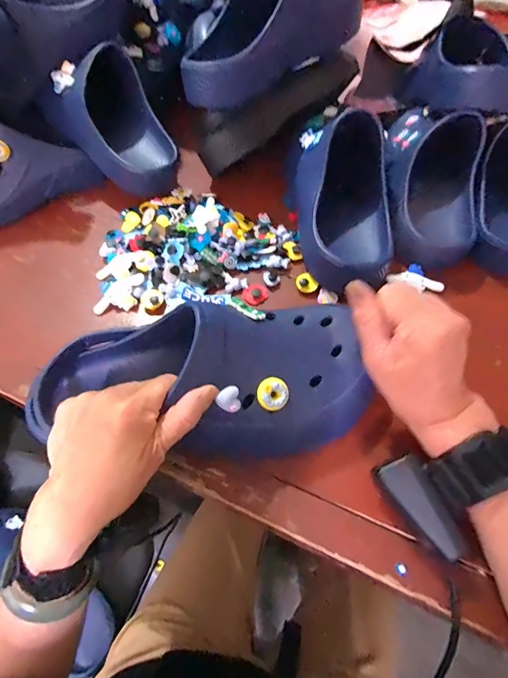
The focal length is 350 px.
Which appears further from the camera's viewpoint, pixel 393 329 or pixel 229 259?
pixel 229 259

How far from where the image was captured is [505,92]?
0.383 metres

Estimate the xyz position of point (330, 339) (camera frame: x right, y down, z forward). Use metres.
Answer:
(0.064, 0.000, 0.295)

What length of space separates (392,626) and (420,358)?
1.388 feet

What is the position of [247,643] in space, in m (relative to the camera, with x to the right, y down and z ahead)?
(-0.009, 0.408, 0.473)

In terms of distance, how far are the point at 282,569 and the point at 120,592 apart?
255mm

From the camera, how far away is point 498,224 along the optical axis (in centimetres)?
40.3

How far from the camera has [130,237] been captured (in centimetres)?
42.8

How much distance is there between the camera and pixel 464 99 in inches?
15.62

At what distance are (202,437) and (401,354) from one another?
0.173 metres

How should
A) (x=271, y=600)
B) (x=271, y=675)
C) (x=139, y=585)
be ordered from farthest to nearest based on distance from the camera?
(x=139, y=585) → (x=271, y=600) → (x=271, y=675)

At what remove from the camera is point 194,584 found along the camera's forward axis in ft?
1.611

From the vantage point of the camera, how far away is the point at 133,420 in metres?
0.223

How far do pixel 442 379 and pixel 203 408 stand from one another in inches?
6.40

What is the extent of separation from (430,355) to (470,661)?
97.4 cm

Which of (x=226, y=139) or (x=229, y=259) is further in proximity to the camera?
(x=226, y=139)

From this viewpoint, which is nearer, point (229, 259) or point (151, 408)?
point (151, 408)

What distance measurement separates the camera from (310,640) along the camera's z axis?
46.8 centimetres

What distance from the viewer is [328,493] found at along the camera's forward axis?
28.5 cm

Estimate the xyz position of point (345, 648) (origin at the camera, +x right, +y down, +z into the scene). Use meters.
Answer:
(0.116, 0.395, 0.452)

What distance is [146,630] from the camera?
0.437 m

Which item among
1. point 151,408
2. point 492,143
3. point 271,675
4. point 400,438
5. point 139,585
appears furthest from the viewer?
point 139,585

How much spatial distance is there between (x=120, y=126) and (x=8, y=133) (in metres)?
0.130
